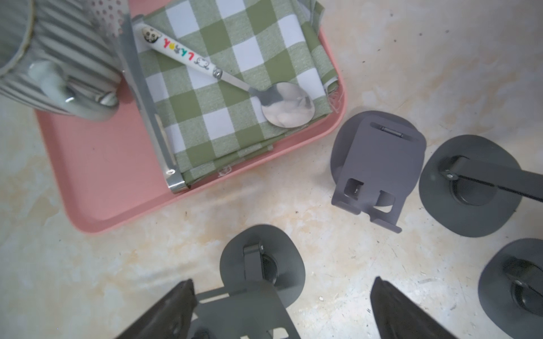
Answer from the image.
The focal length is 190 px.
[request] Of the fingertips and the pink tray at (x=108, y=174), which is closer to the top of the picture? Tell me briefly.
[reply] The pink tray at (x=108, y=174) is nearer the top of the picture than the fingertips.
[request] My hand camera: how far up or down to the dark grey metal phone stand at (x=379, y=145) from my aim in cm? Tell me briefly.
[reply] About 3.9 cm up.
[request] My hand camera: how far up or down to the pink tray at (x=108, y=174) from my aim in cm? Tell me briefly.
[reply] About 0.1 cm up.
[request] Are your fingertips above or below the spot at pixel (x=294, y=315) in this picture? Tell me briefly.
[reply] In the picture, the fingertips are above the spot at pixel (x=294, y=315).
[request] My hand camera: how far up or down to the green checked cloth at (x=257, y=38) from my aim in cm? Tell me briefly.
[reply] About 11.8 cm up.
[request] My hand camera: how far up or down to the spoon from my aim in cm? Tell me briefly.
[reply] About 6.8 cm up.
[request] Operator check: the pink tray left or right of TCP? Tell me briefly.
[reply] From what I can see, left.
